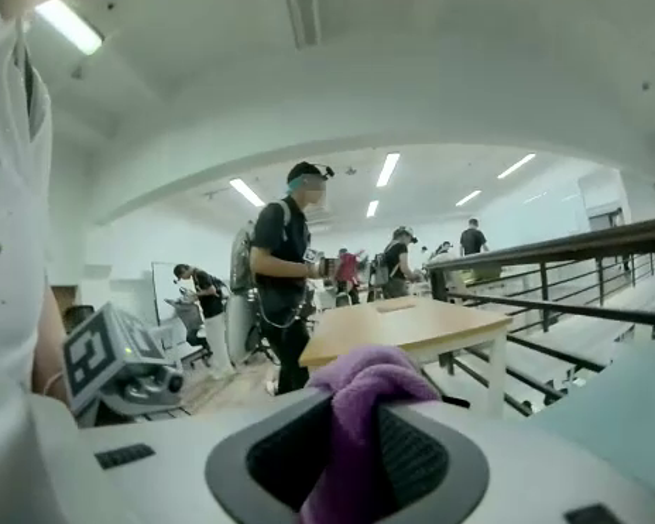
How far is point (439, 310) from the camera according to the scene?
3.316ft

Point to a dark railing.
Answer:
(631, 257)

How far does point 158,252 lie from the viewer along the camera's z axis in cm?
309.3

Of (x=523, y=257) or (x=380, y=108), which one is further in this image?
(x=380, y=108)

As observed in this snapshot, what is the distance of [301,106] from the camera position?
5.537 ft

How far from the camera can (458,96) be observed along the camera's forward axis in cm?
156.7

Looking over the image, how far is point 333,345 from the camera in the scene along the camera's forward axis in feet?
2.523

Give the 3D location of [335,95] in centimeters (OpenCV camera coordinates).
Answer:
(3.9, -148.8, 166.5)

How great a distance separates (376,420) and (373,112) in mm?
2110

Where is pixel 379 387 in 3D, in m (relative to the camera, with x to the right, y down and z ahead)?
(0.023, 0.057, 0.085)

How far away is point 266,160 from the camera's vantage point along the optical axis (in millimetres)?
1815

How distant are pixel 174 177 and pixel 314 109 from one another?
1.412m

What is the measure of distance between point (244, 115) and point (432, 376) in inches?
110.15

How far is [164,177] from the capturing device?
178.1 cm

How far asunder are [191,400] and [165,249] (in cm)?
255.5

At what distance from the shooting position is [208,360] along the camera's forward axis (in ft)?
10.269

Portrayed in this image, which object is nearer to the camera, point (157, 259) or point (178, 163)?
point (178, 163)

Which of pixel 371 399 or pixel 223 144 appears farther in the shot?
pixel 223 144
